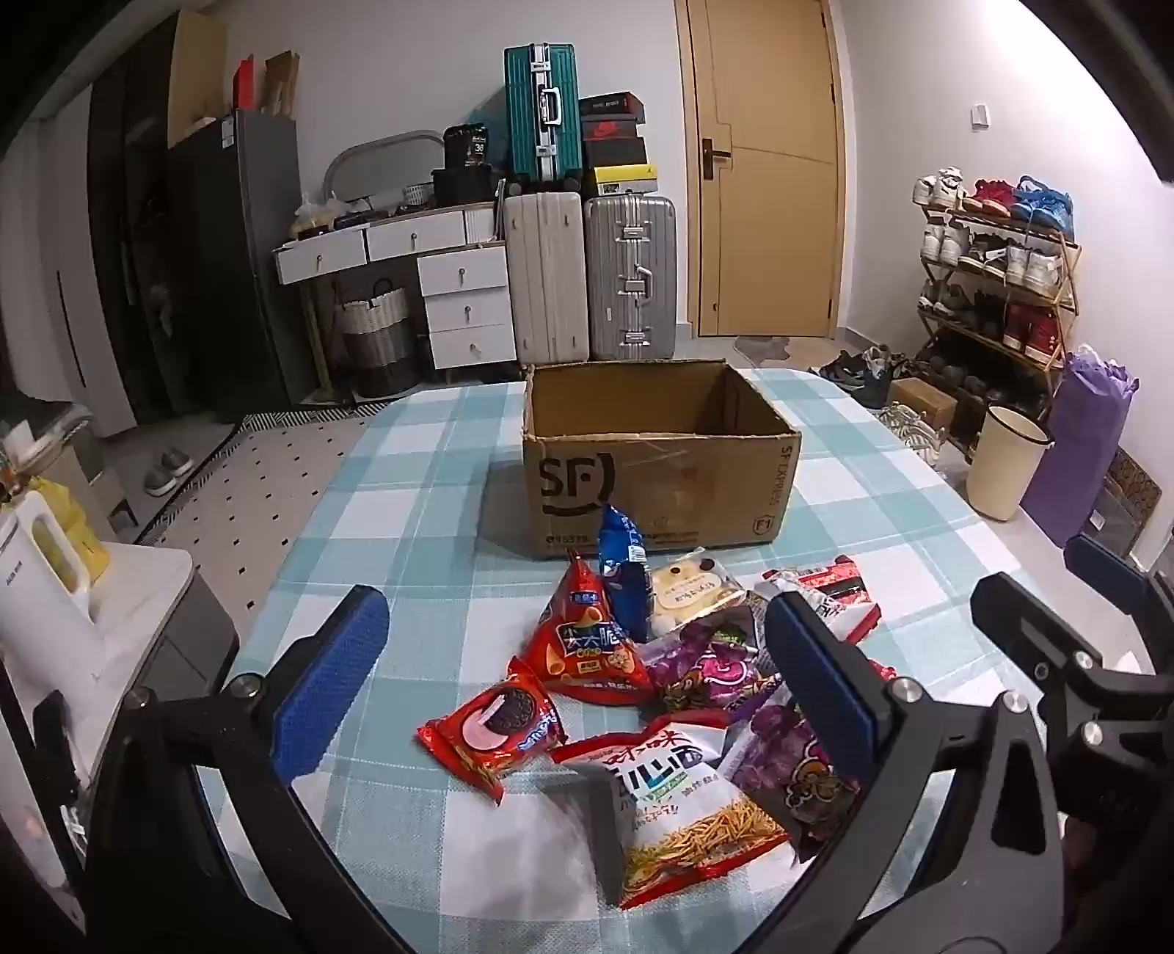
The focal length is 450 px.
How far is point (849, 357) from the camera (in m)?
1.715
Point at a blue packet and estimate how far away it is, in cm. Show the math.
Location: (621, 544)
Edges: (611, 506), (638, 641)
Apparent size = √((638 - 611)² + (641 - 506)²) = 138 px
Physical size ≈ 8.9 cm
Depth = focal length · physical size / apparent size = 450 · 8.9 / 138 = 29.0 cm
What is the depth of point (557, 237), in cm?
153.8
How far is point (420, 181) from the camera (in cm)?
168.9
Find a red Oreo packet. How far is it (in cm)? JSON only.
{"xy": [503, 726], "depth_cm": 20.2}
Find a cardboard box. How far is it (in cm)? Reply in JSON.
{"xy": [682, 445], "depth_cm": 29.5}
